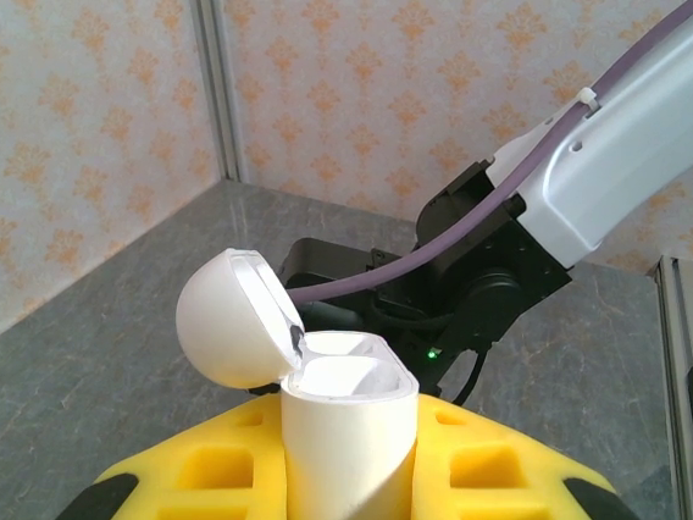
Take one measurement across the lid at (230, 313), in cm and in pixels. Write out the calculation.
Actual size ≈ 1.9 cm
Opposite edges: (202, 267), (271, 382)
Size in the image = sqrt((271 - 202)^2 + (382 - 267)^2) = 134 px
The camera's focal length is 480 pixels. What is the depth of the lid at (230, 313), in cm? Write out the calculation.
Depth = focal length * actual size / size in the image = 480 * 1.9 / 134 = 6.8 cm
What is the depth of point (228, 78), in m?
0.815
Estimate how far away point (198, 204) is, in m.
0.806
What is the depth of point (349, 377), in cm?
7.7
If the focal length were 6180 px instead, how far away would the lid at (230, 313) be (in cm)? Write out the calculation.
Depth = focal length * actual size / size in the image = 6180 * 1.9 / 134 = 87.6 cm
